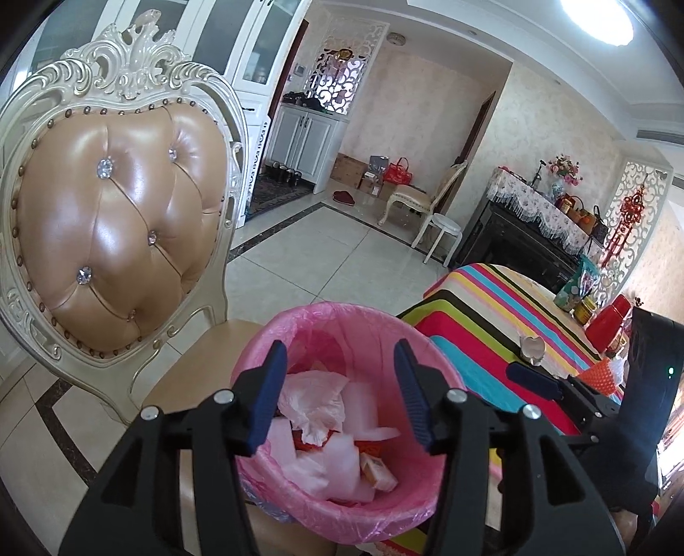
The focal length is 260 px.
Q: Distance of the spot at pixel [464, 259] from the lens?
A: 99.6in
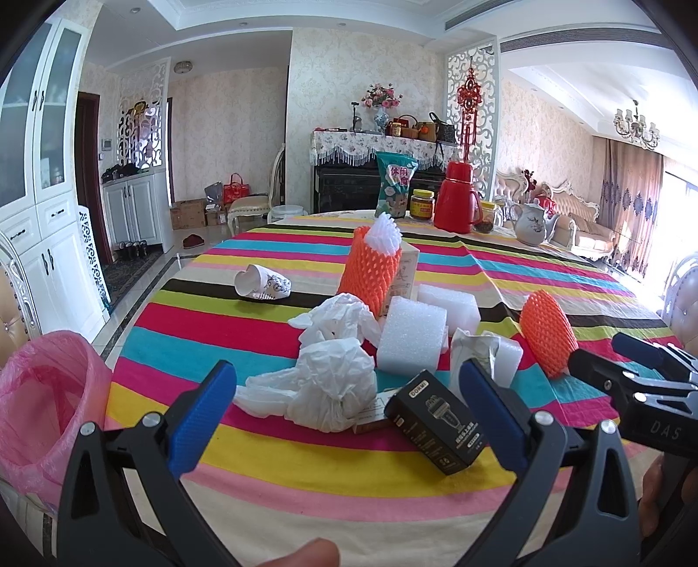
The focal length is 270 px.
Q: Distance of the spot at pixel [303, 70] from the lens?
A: 82.3in
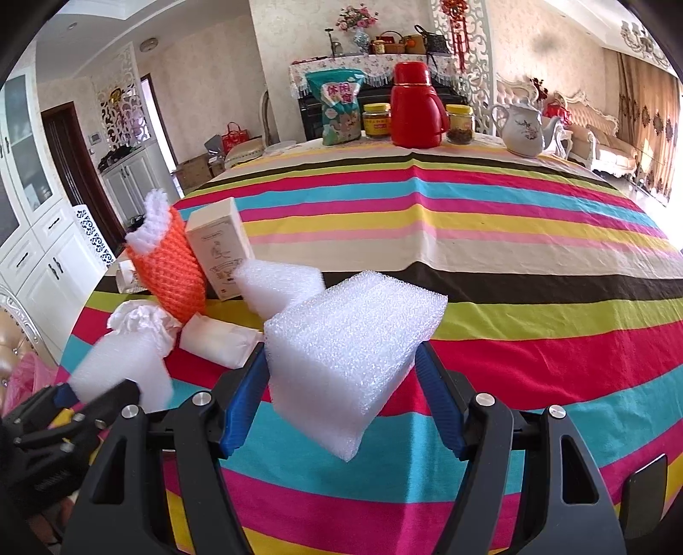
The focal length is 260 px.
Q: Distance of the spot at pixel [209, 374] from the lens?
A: 8.4in
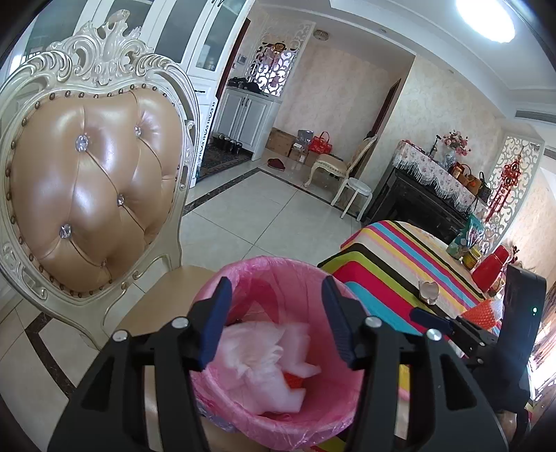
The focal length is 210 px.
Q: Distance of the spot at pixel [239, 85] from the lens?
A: 104.0in
